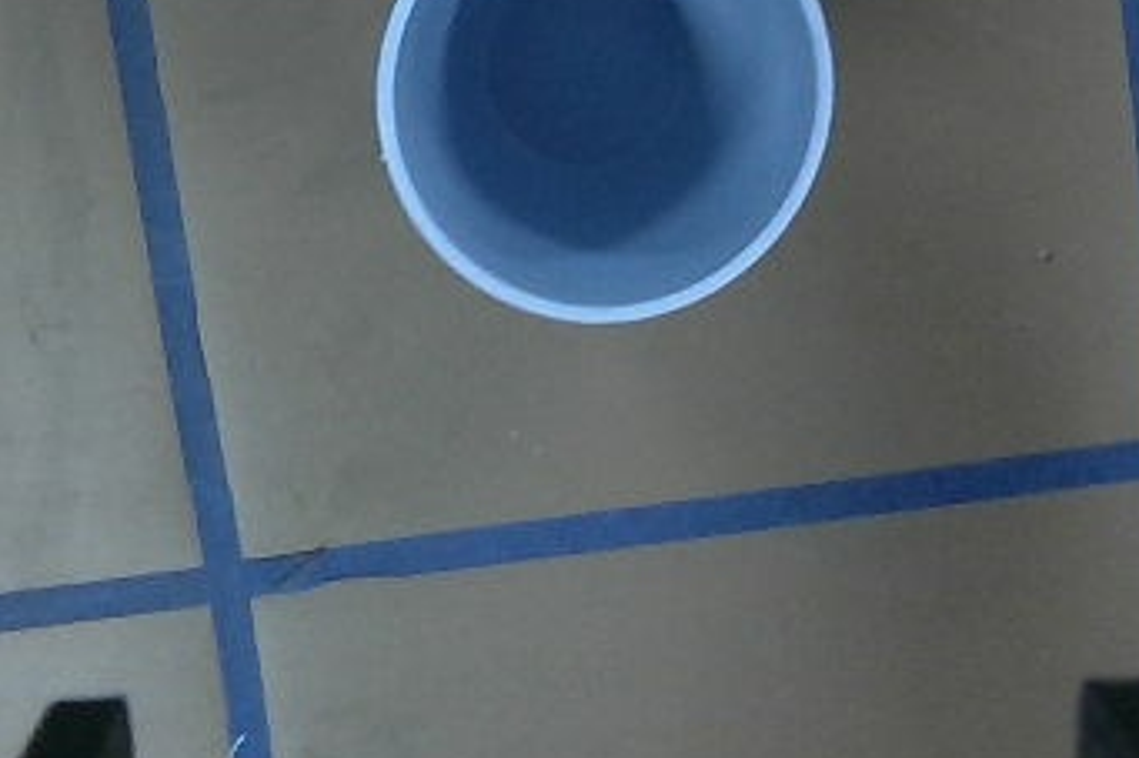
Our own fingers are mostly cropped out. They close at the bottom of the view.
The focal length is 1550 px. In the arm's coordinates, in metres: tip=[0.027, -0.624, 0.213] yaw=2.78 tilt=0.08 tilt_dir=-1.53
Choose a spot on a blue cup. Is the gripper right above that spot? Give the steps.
Blue cup: at (602, 65)
Going straight down, the gripper lands at: (564, 370)
Gap right in the image ≈ 0.011 m
Gap up in the image ≈ 0.074 m
Image right, in the arm's axes = (cos(yaw), sin(yaw)) = (cos(2.78), sin(2.78)) = (-0.935, 0.354)
Image up, in the arm's axes = (-sin(yaw), cos(yaw)) = (-0.354, -0.935)
Move = gap right · image right + gap up · image up = 0.011 · (-0.935, 0.354) + 0.074 · (-0.354, -0.935) = (-0.036, -0.065) m
New position = tip + move = (0.027, -0.624) + (-0.036, -0.065) = (-0.009, -0.689) m
Distance to move = √((-0.036)² + (-0.065)²) = 0.074 m
Lined up (within 0.02 m)? 0.074 ≥ 0.02, so no
